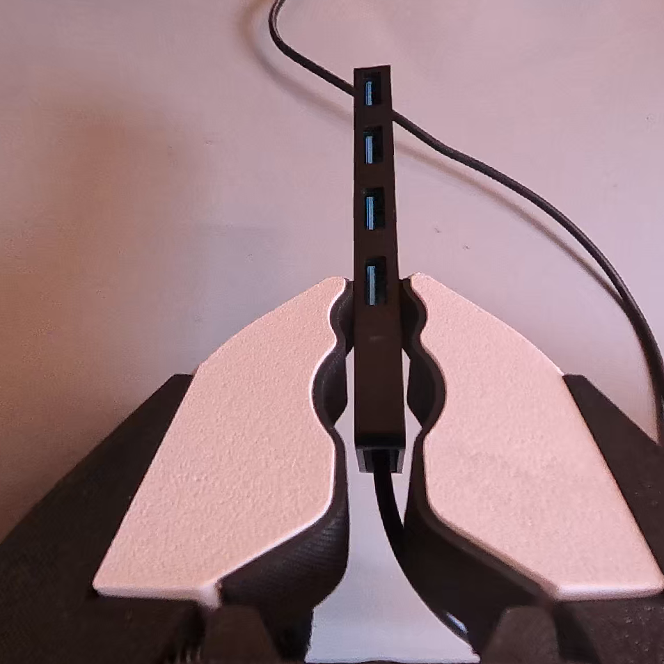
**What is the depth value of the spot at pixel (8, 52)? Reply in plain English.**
I'd estimate 0.265 metres.

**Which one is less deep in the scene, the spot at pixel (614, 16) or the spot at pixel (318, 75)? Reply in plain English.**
Closer: the spot at pixel (318, 75)

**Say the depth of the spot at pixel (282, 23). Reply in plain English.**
The spot at pixel (282, 23) sits about 0.293 metres away.

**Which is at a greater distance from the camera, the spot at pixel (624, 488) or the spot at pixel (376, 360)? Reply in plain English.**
the spot at pixel (376, 360)

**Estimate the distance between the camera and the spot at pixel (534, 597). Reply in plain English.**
It's about 0.062 metres away.

